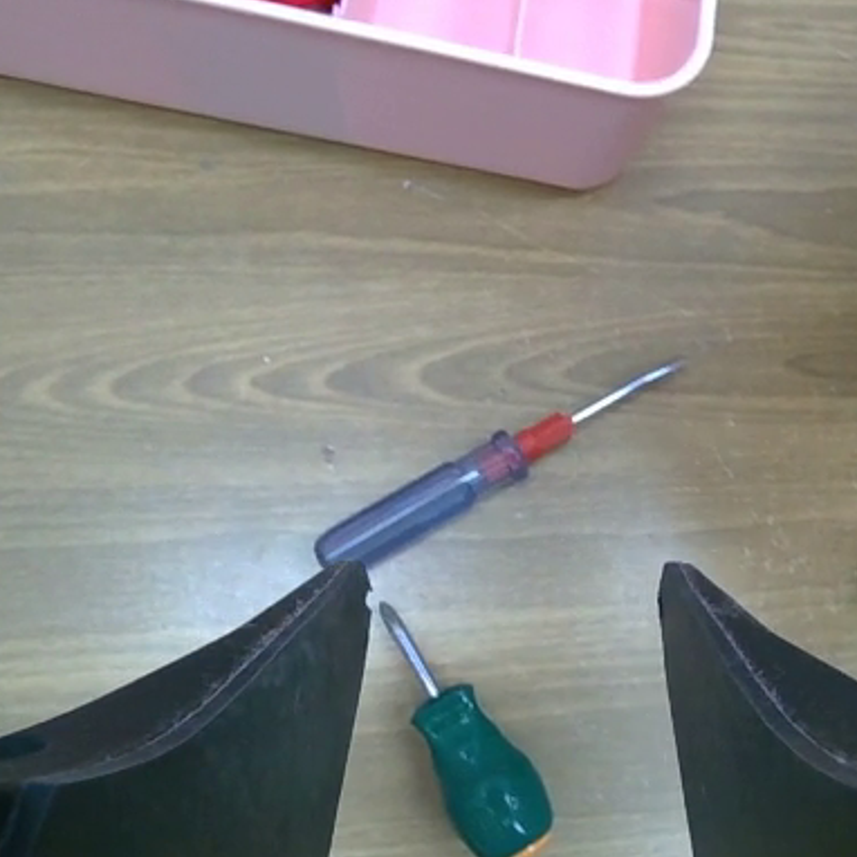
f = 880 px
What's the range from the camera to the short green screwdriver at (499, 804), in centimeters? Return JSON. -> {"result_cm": 28.5}
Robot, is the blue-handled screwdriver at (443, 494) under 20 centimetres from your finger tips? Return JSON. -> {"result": true}
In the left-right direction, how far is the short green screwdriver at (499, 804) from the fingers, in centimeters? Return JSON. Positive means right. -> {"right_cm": -0.9}
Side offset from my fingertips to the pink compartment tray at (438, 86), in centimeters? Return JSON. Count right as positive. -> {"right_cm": -3.0}
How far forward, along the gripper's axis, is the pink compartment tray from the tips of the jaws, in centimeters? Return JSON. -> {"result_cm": 20.9}
